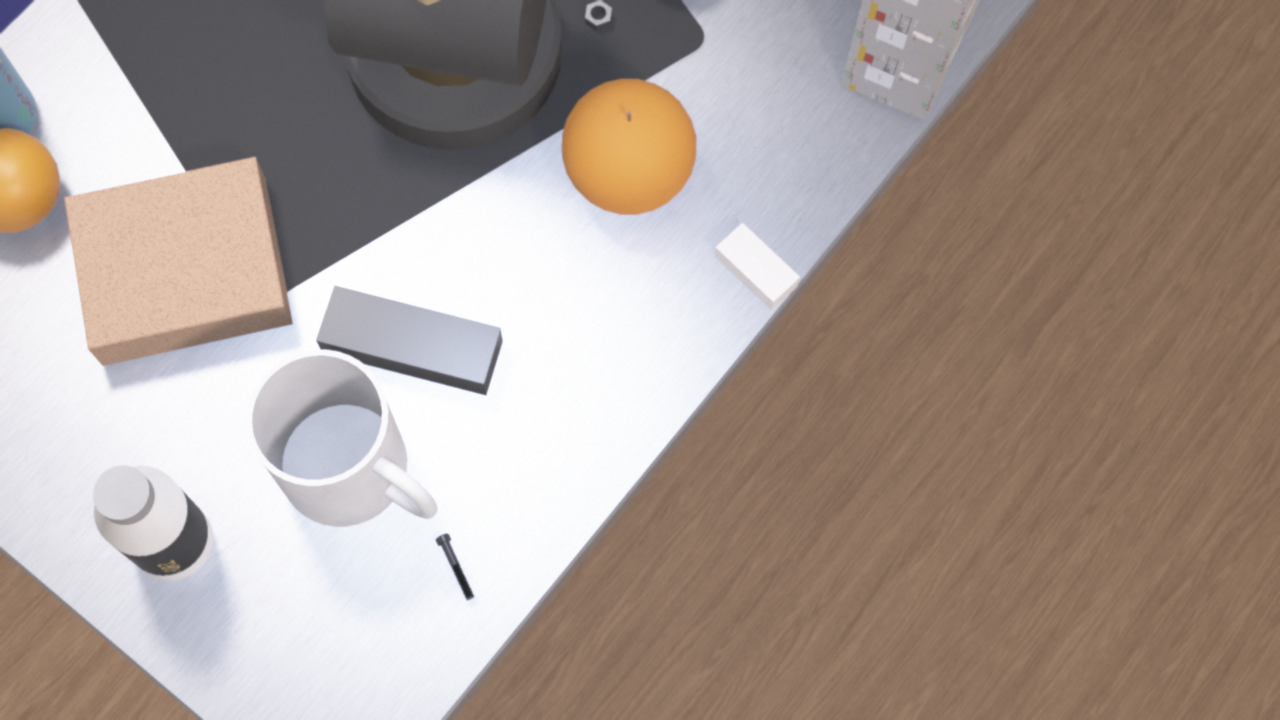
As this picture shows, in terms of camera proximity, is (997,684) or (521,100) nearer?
(521,100)

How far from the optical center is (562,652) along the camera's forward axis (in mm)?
1974

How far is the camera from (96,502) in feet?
3.209

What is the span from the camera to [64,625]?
197.7 centimetres

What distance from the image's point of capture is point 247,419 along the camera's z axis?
1.011m

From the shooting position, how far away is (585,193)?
3.680ft

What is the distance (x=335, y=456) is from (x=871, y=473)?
40.75 inches

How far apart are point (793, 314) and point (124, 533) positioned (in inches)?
47.27

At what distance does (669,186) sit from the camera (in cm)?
111.2

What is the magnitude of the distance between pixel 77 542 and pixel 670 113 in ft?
1.435

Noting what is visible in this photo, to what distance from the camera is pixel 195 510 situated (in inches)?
41.40

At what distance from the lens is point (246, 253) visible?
3.649 ft

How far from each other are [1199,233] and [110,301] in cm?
142.0

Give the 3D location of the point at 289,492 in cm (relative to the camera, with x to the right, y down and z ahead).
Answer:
(-19.8, 7.5, 103.8)

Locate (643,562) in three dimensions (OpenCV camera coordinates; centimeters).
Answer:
(0.4, 22.2, 200.6)

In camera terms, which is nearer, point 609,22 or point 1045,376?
point 609,22

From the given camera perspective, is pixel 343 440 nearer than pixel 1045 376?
Yes
